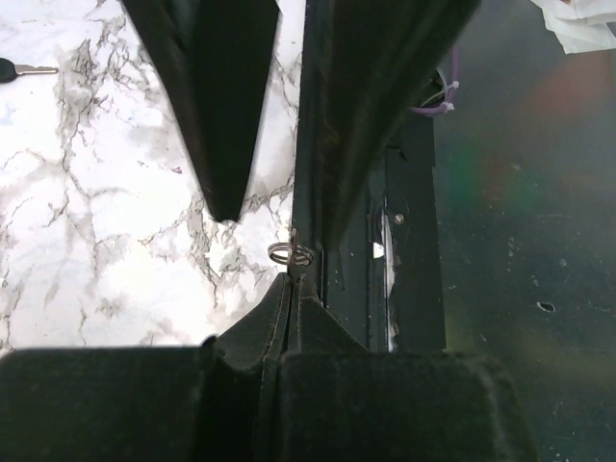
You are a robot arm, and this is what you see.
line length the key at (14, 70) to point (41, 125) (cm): 5.4
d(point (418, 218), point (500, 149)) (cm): 16.7
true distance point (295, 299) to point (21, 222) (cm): 28.3
